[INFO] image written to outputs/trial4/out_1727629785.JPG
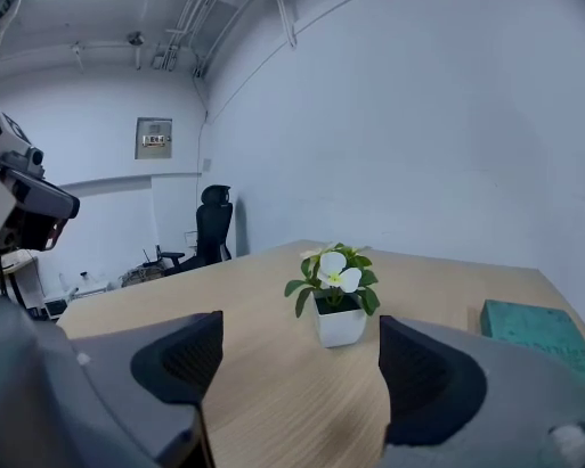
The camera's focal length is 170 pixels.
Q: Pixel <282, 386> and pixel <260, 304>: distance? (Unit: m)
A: 0.192
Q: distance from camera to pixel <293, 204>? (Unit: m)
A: 1.029
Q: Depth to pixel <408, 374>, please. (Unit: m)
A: 0.050
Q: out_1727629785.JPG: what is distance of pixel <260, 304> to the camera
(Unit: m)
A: 0.343
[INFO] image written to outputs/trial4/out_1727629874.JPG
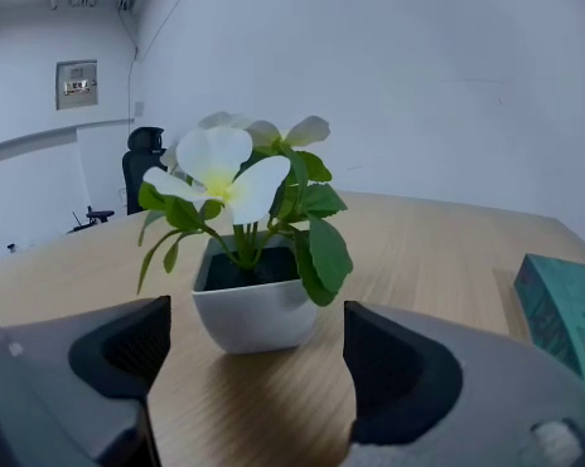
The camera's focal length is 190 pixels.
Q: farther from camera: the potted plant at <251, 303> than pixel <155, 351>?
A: yes
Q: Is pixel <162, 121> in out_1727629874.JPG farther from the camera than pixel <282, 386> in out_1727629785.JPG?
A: yes
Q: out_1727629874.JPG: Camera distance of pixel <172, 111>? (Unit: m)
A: 1.020
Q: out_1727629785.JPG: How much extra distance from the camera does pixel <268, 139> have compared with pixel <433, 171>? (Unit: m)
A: 0.623
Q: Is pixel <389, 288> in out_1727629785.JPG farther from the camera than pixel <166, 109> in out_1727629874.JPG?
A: no
